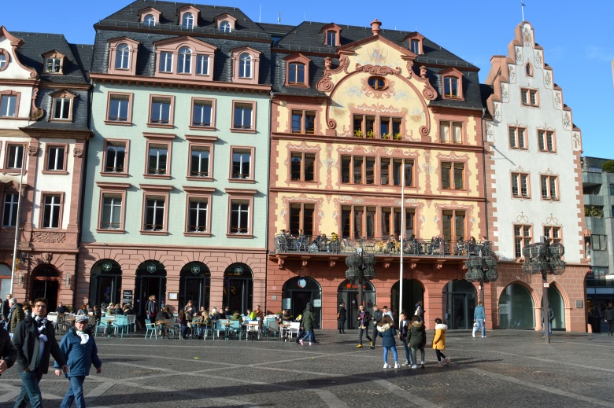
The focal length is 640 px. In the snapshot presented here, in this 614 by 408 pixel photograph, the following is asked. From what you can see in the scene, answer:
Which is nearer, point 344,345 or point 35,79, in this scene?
point 344,345

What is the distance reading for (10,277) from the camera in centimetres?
3425

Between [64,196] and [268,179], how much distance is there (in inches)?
450

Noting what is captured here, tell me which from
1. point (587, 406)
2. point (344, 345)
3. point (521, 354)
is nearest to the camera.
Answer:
point (587, 406)

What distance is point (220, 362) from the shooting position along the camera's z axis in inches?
734

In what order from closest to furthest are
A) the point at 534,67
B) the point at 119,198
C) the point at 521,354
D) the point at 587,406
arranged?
the point at 587,406
the point at 521,354
the point at 119,198
the point at 534,67

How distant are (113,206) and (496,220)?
75.9 ft

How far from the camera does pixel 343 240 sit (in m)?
37.5

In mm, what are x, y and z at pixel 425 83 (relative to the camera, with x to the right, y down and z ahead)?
(7545, -7672, 40886)

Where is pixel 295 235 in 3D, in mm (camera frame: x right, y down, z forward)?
(-665, 1834, 37373)

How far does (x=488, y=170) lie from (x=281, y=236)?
46.5ft

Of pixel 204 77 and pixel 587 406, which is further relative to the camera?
pixel 204 77

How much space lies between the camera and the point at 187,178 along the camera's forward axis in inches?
1457

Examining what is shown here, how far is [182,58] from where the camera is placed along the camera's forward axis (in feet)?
127

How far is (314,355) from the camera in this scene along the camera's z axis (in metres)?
21.4

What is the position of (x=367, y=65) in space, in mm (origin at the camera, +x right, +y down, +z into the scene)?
(3791, -8723, 40393)

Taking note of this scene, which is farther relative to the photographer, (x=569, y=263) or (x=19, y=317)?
(x=569, y=263)

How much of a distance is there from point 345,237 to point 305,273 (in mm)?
3369

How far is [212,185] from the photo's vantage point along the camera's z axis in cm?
3719

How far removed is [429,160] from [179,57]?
16576mm

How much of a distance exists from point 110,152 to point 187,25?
9.73m

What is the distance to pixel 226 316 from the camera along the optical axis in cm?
3407

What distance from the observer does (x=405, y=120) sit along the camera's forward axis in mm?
40348
